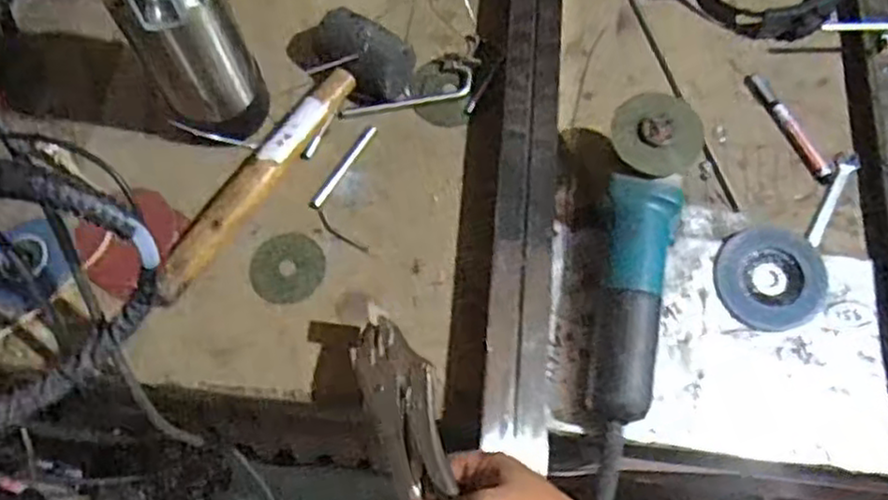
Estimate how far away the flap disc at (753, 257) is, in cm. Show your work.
Endpoints: (712, 277), (827, 277)
Actual size ≈ 10.5 cm
Size in the image = 827 − 712 = 115 px
Focal length ≈ 720 px
Depth = focal length × actual size ÷ size in the image = 720 × 10.5 ÷ 115 = 65.7 cm
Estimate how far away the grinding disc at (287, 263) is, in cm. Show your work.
Endpoints: (248, 268), (326, 268)
Actual size ≈ 7.3 cm
Size in the image = 326 − 248 = 78 px
Depth = focal length × actual size ÷ size in the image = 720 × 7.3 ÷ 78 = 67.4 cm
